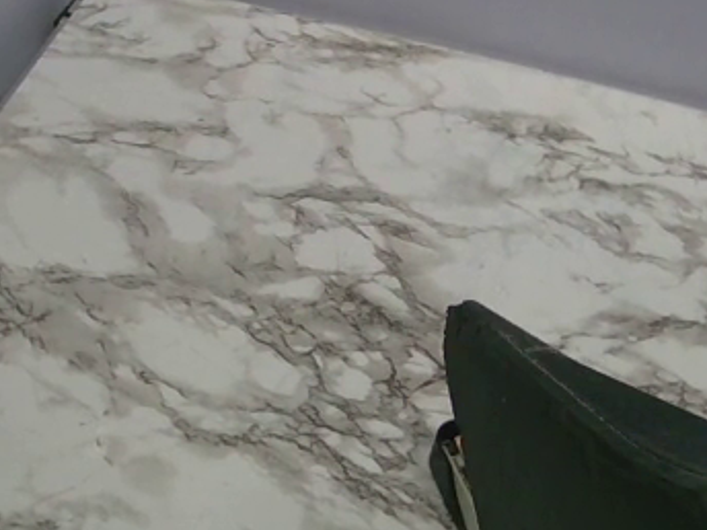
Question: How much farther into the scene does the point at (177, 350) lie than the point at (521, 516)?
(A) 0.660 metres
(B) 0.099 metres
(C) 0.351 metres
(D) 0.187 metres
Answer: C

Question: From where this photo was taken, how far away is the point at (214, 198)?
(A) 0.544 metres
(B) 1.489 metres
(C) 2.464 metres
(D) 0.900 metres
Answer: A

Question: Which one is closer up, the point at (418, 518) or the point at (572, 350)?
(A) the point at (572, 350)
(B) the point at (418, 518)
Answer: B

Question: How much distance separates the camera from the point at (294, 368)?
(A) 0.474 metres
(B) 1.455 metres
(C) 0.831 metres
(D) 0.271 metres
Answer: A

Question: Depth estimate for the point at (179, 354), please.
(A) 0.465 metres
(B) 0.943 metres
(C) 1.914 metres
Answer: A

